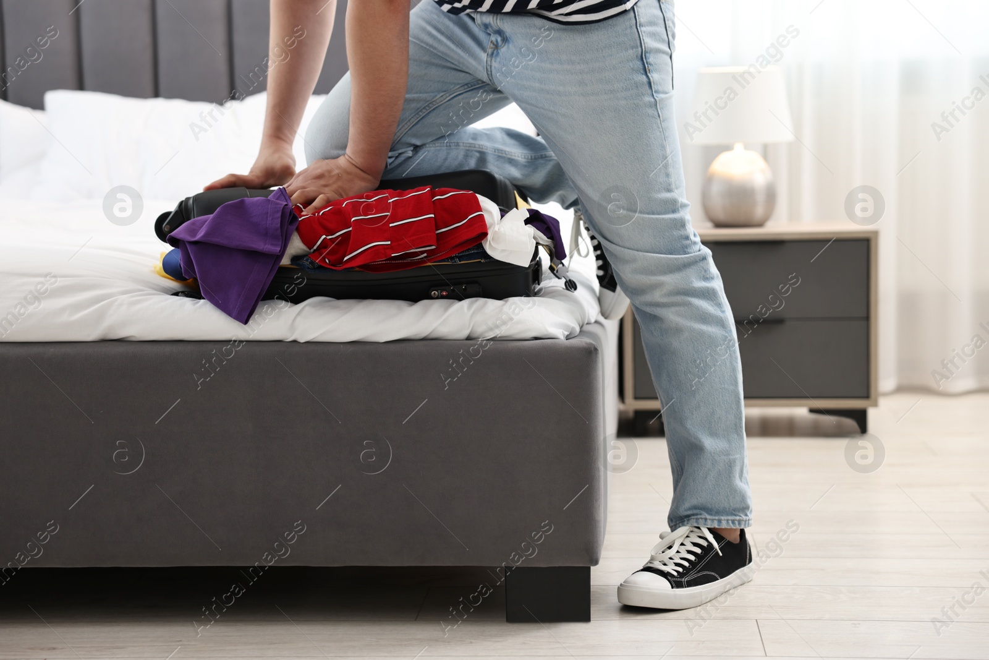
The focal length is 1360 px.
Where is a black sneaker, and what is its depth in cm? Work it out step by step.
Pixel: (688, 570)
Opposite edges: (618, 594), (750, 550)
Apparent span = sqrt((750 - 618)^2 + (594 - 550)^2) = 139 px
Physical span: about 22.6 cm
Depth = focal length * physical span / apparent span = 1360 * 22.6 / 139 = 221.1 cm
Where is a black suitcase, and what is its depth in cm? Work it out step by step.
Pixel: (392, 283)
Opposite edges: (157, 232), (540, 265)
Apparent span = sqrt((540 - 157)^2 + (265 - 232)^2) = 384 px
Physical span: about 60.9 cm
Depth = focal length * physical span / apparent span = 1360 * 60.9 / 384 = 215.7 cm
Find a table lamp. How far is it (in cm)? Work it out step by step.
Pixel: (739, 125)
Opposite edges: (737, 224), (741, 66)
Apparent span = sqrt((741 - 737)^2 + (224 - 66)^2) = 158 px
Physical span: about 41.9 cm
Depth = focal length * physical span / apparent span = 1360 * 41.9 / 158 = 360.7 cm
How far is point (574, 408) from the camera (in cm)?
209.1
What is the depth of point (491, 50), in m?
2.238
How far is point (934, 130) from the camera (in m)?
4.057
